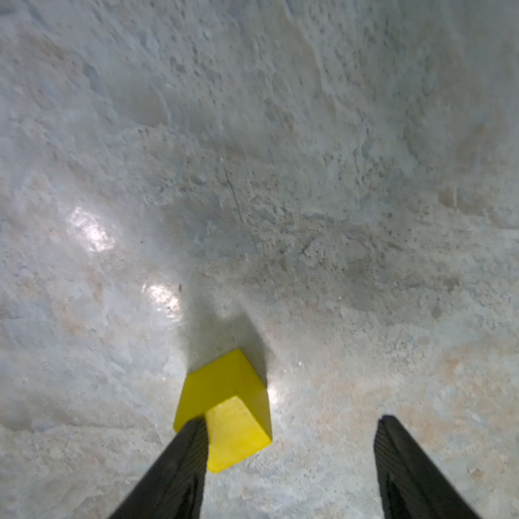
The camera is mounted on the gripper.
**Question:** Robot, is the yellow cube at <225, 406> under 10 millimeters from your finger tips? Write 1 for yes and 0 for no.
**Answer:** 0

